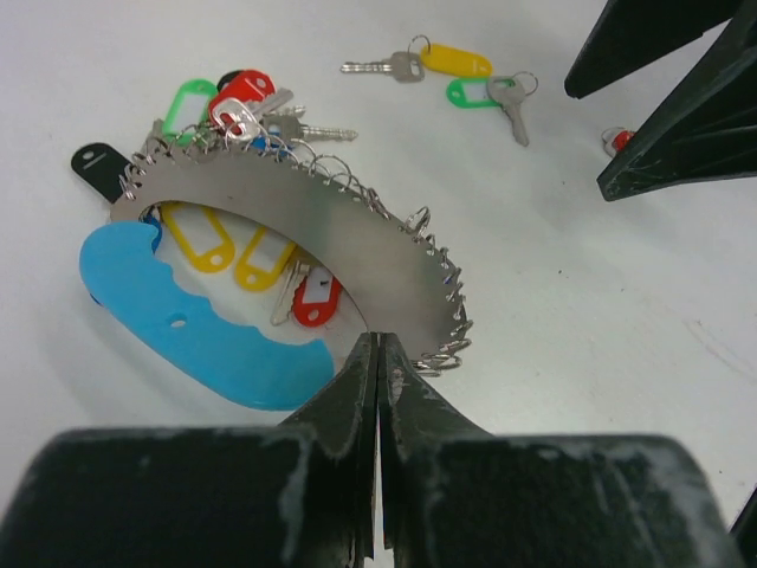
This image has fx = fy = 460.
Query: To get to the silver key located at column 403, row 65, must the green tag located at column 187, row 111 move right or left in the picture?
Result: Right.
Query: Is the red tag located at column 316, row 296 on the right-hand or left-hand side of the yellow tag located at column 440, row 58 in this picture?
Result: Left.
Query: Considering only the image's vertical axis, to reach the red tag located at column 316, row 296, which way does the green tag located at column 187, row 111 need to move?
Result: Down.
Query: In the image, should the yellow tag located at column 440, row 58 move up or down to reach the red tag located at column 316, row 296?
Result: Down.
